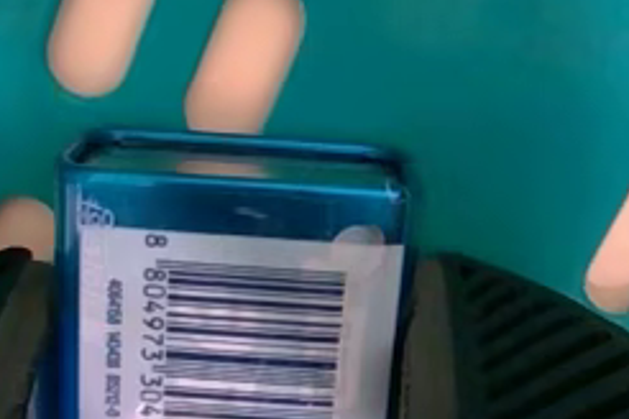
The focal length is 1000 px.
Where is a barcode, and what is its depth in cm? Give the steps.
Location: (251, 351)
Edge pixels: (161, 365), (337, 375)
Size in pixels = √((337 - 161)² + (375 - 365)²) = 176 px
True size ≈ 2.0 cm
Distance from the camera = focal length × true size / size in pixels = 1000 × 2.0 / 176 = 11.4 cm
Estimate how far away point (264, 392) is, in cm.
11.5
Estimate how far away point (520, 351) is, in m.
0.104
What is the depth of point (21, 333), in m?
0.106
